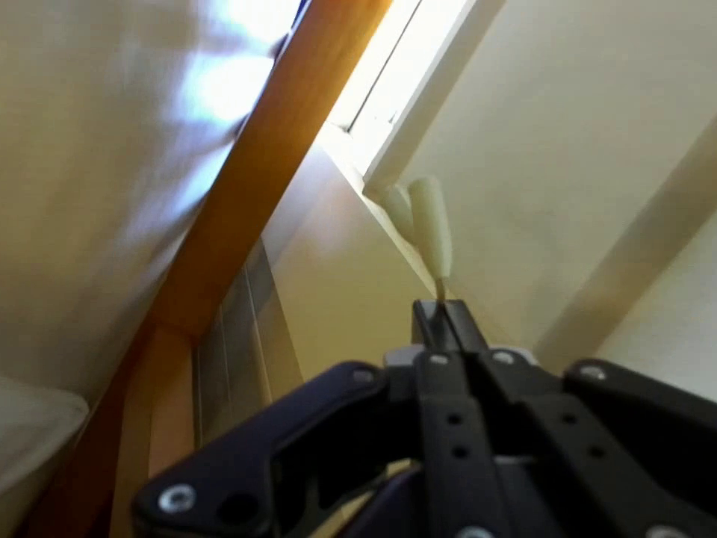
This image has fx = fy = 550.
Q: How far away from the viewer does the point at column 221, row 90 sit? No need to be exact.
A: Around 58 centimetres.
Q: How far away does the point at column 278, row 336 sit from the point where this was shot? No need to be exact.
A: Around 56 centimetres.
Q: Roughly how much farther back than the point at column 494, row 484 is the point at column 294, row 93? No need to be exact.
A: Around 41 centimetres.
Q: Depth of the point at column 314, row 73 from the viewer? No need to be exact.
A: Around 49 centimetres.
Q: How far back from the lens is the point at column 23, row 509? No need to be exact.
A: Around 63 centimetres.
Q: So how far away from us is the point at column 46, row 51 in this picture? No need to be exact.
A: Around 52 centimetres.
